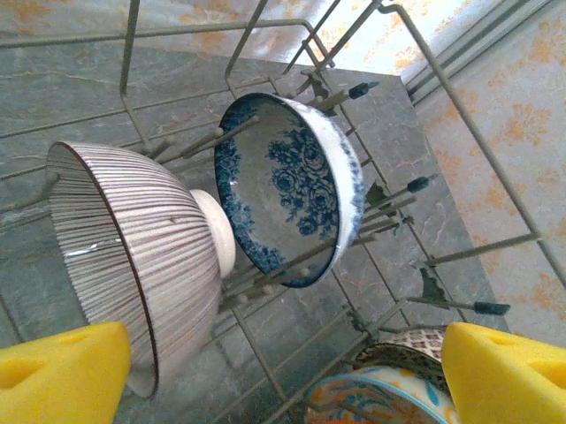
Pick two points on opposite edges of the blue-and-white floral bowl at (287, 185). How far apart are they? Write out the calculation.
Actual size ≈ 10.6 cm
Opposite edges: (252, 92), (327, 272)
Size in the image = sqrt((327 - 252)^2 + (272 - 92)^2) = 195 px
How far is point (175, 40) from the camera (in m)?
0.321
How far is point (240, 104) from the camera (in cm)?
20.4
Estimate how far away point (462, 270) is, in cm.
42.1
